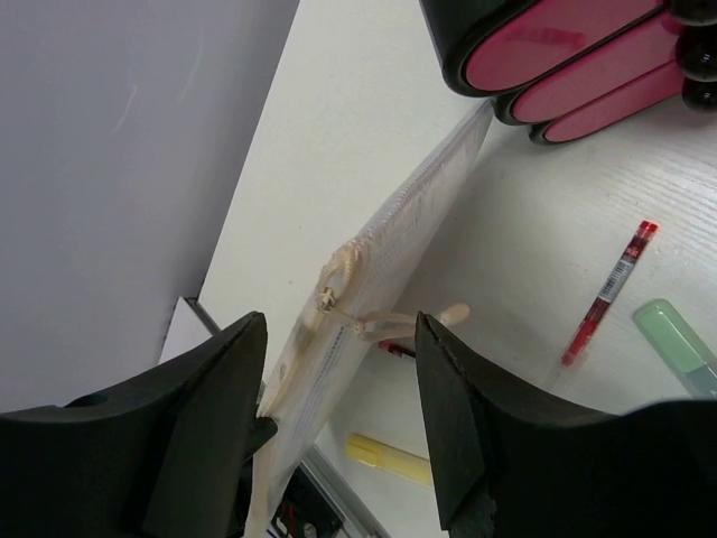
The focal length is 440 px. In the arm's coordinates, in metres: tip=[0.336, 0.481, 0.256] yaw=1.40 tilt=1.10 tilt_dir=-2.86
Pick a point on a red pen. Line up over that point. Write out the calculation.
Red pen: pixel (623, 268)
Going straight down, the gripper lands at: (340, 324)
Offset right in the image ≈ 0.048 m
Offset up in the image ≈ 0.029 m
Image right, in the arm's axes = (cos(yaw), sin(yaw)) = (cos(1.40), sin(1.40)) = (0.170, 0.985)
Image up, in the arm's axes = (-sin(yaw), cos(yaw)) = (-0.985, 0.170)
Move = offset right × image right + offset up × image up = 0.048 × (0.170, 0.985) + 0.029 × (-0.985, 0.170) = (-0.020, 0.052) m
Target = tip + move = (0.336, 0.481) + (-0.020, 0.052) = (0.316, 0.533) m
Length of the move = √((-0.020)² + 0.052²) = 0.056 m
Lined up already (within 0.02 m)? 0.056 ≥ 0.02, so no
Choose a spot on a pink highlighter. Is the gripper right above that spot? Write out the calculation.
Pink highlighter: pixel (566, 67)
Going straight down, the gripper lands at: (340, 324)
Offset right in the image ≈ 0.044 m
Offset up in the image ≈ 0.119 m
Image right, in the arm's axes = (cos(yaw), sin(yaw)) = (cos(1.40), sin(1.40)) = (0.170, 0.985)
Image up, in the arm's axes = (-sin(yaw), cos(yaw)) = (-0.985, 0.170)
Move = offset right × image right + offset up × image up = 0.044 × (0.170, 0.985) + 0.119 × (-0.985, 0.170) = (-0.110, 0.064) m
Target = tip + move = (0.336, 0.481) + (-0.110, 0.064) = (0.226, 0.545) m
Length of the move = √((-0.110)² + 0.064²) = 0.127 m
Lined up (within 0.02 m)? 0.127 ≥ 0.02, so no
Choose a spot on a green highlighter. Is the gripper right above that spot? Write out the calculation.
Green highlighter: pixel (666, 330)
Going straight down, the gripper lands at: (340, 324)
Offset right in the image ≈ 0.071 m
Offset up in the image ≈ -0.011 m
Image right, in the arm's axes = (cos(yaw), sin(yaw)) = (cos(1.40), sin(1.40)) = (0.170, 0.985)
Image up, in the arm's axes = (-sin(yaw), cos(yaw)) = (-0.985, 0.170)
Move = offset right × image right + offset up × image up = 0.071 × (0.170, 0.985) + (-0.011) × (-0.985, 0.170) = (0.023, 0.068) m
Target = tip + move = (0.336, 0.481) + (0.023, 0.068) = (0.359, 0.549) m
Length of the move = √(0.023² + 0.068²) = 0.072 m
Lined up (within 0.02 m)? 0.072 ≥ 0.02, so no
